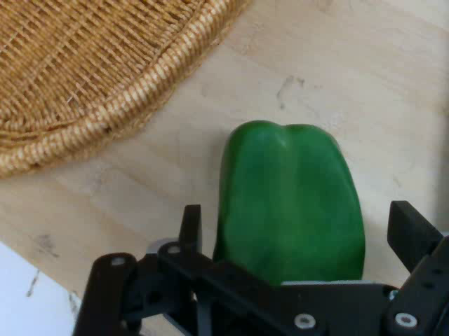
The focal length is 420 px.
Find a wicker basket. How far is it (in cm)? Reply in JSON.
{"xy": [84, 69], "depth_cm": 25.2}
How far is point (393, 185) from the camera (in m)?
0.227
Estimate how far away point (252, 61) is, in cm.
24.8
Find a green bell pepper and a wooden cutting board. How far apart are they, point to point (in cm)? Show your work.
Green bell pepper: at (292, 203), depth ≈ 17.2 cm
Wooden cutting board: at (351, 69), depth ≈ 24.3 cm
Gap across the image ≈ 8.3 cm
Depth gap = 24.3 - 17.2 = 7.1 cm
Straight-line distance = √(gap across the image² + depth gap²) = √(8.3² + 7.1²) = 10.9 cm
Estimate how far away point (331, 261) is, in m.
0.167
